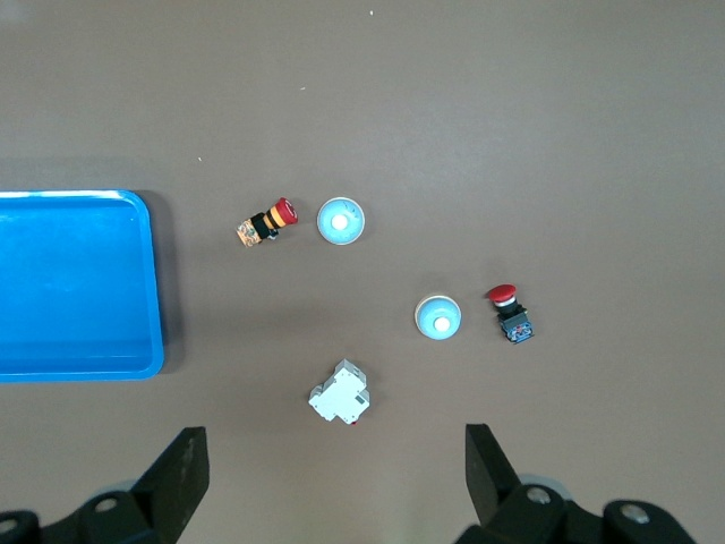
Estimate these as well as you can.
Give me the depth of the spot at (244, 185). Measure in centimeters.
59.2 centimeters
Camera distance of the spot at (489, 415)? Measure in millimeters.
656 millimeters
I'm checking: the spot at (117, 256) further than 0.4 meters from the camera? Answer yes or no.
yes
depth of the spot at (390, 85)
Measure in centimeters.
56.8 centimeters
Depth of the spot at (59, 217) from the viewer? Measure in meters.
0.597 meters
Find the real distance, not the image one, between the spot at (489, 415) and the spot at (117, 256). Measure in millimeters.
585 millimeters
